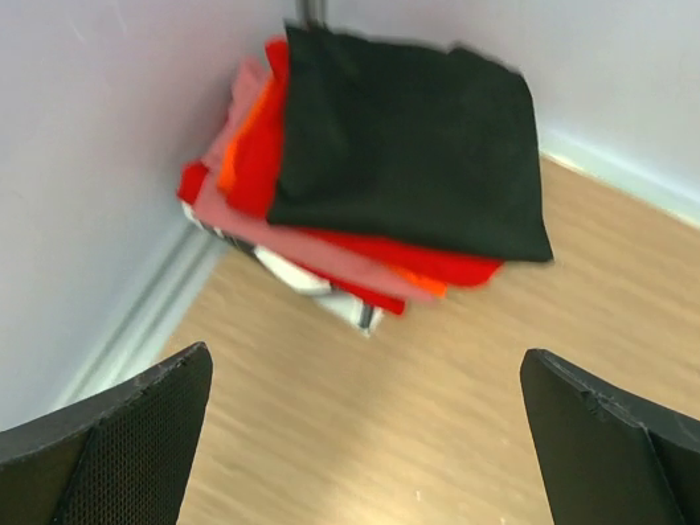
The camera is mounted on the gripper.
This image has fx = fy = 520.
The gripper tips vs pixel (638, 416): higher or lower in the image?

higher

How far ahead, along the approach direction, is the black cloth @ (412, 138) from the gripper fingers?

11 in

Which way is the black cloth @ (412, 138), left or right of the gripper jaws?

right

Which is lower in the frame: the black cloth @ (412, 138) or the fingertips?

the fingertips

